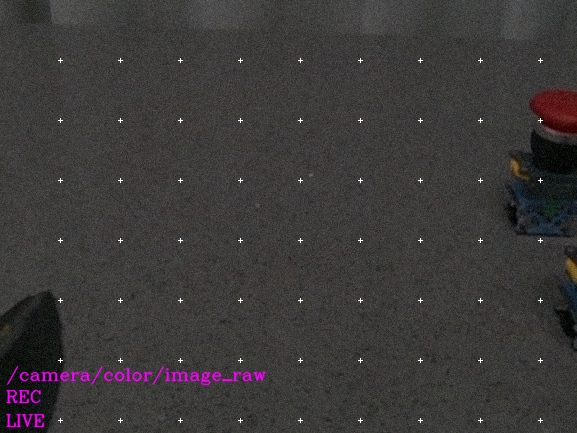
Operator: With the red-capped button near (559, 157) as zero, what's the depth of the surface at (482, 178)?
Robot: 7.8cm
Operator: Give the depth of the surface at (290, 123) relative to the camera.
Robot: 50.4cm
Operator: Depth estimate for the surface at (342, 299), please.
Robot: 34.0cm
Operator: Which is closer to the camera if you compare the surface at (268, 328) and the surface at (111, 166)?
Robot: the surface at (268, 328)
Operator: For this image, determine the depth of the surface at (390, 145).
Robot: 47.8cm
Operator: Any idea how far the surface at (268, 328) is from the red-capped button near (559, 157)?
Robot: 18.1cm
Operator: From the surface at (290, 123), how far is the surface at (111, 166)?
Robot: 13.8cm
